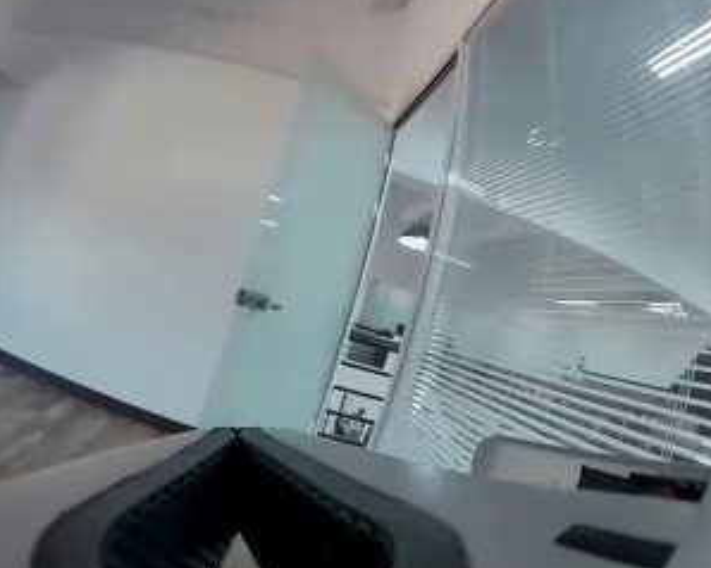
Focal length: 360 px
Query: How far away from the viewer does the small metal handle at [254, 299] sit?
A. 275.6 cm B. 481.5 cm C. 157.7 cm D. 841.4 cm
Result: C
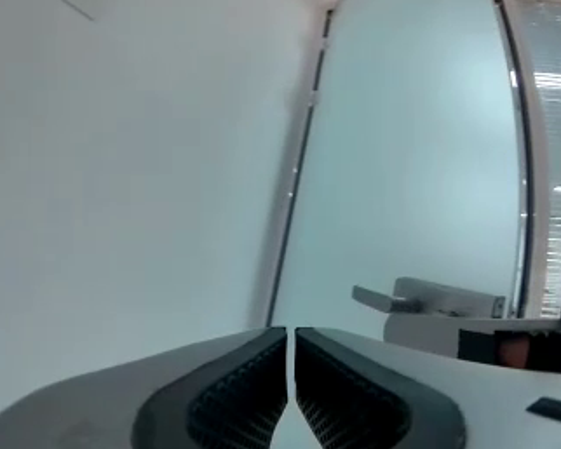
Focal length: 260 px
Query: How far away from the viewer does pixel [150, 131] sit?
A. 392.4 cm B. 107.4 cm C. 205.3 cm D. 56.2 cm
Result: D
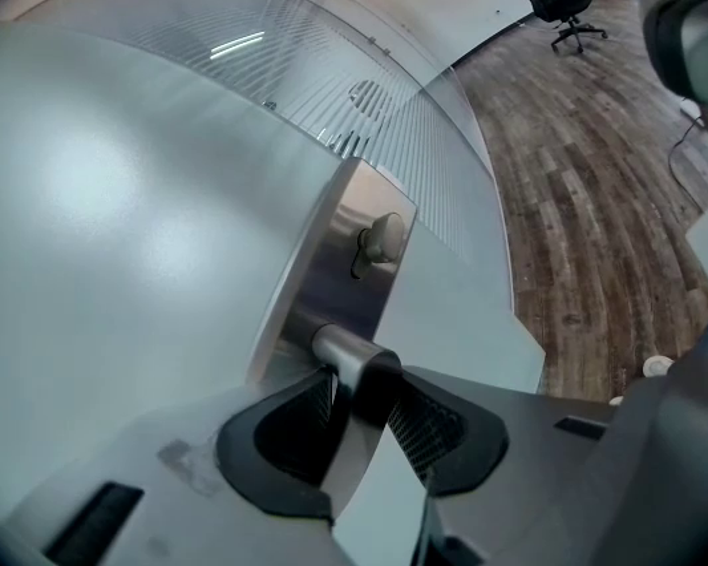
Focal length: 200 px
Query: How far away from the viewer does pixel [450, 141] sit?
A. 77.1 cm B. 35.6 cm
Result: A
